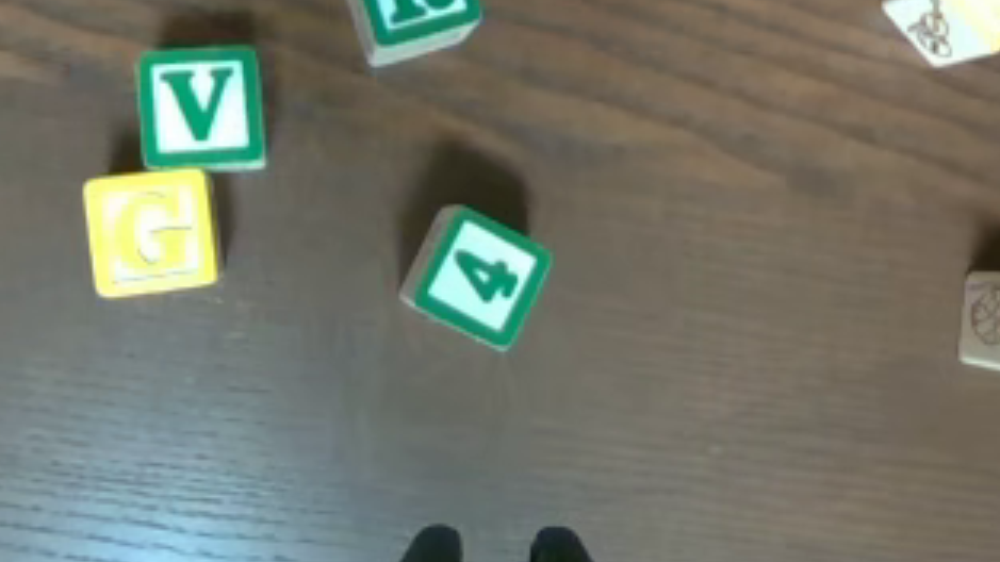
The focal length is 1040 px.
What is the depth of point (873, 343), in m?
0.334
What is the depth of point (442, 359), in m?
0.308
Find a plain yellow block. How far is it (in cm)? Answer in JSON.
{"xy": [148, 205], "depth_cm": 26.4}
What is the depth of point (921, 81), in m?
0.338
